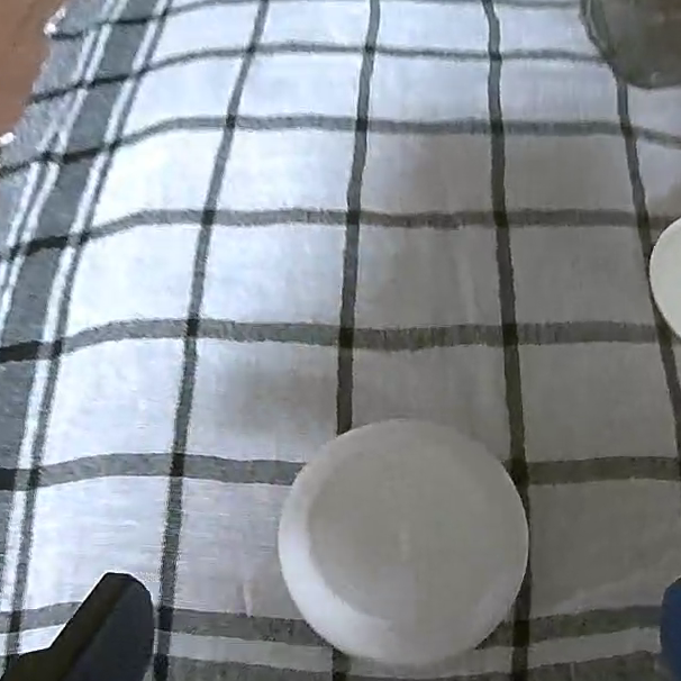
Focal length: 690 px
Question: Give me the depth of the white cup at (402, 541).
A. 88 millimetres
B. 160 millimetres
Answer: B. 160 millimetres

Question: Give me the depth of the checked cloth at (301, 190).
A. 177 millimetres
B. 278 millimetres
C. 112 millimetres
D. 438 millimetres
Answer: B. 278 millimetres

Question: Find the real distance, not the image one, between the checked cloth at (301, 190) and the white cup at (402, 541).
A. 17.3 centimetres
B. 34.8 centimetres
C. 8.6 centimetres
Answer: A. 17.3 centimetres

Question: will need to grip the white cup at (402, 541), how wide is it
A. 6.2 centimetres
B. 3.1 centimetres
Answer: A. 6.2 centimetres

